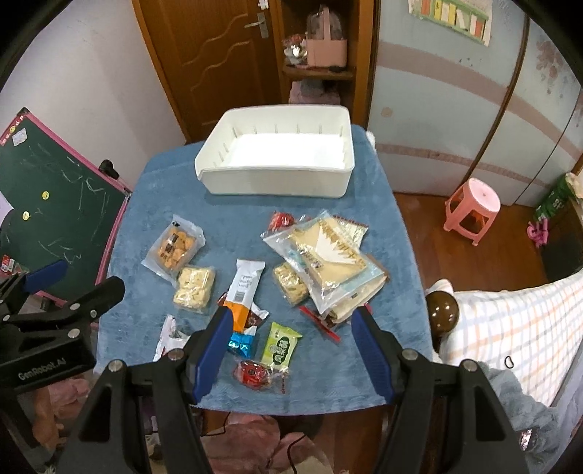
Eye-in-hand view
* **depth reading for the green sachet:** 11.7 inches
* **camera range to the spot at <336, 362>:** 11.4 inches
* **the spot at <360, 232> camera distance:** 14.4 inches
